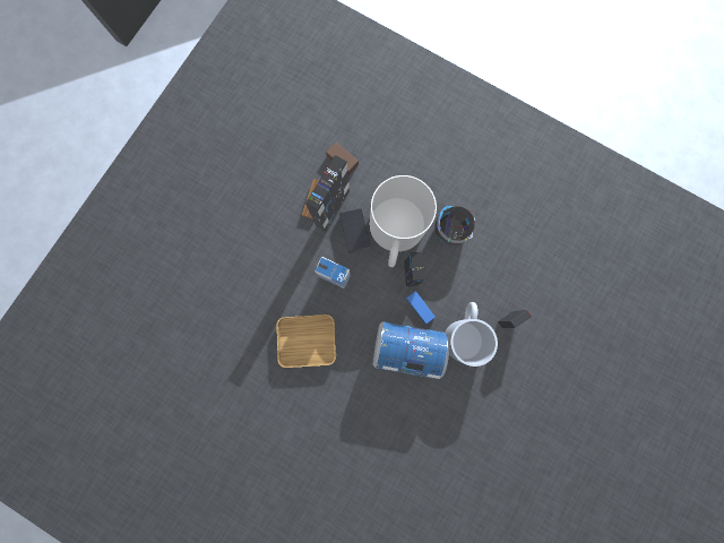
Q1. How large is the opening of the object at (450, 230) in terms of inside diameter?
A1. around 5.7 centimeters

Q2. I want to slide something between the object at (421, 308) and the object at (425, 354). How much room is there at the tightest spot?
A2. around 1.6 centimeters

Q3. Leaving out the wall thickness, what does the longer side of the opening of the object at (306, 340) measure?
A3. around 9.2 centimeters

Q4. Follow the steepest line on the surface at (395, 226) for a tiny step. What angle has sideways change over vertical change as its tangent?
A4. around 90°

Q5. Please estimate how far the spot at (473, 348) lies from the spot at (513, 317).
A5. around 8.6 centimeters

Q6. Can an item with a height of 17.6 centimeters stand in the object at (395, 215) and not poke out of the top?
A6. no

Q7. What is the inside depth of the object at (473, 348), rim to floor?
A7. around 6.5 centimeters

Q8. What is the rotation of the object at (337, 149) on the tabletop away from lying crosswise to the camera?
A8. around 41°

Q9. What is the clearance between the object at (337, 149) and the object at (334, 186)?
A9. around 2.6 centimeters

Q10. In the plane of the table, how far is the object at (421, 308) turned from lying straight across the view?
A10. around 54°

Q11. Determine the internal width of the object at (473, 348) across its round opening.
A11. around 6.5 centimeters

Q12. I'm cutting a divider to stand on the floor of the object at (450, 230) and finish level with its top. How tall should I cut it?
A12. around 4.8 centimeters

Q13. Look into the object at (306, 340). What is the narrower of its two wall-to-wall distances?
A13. around 7.9 centimeters

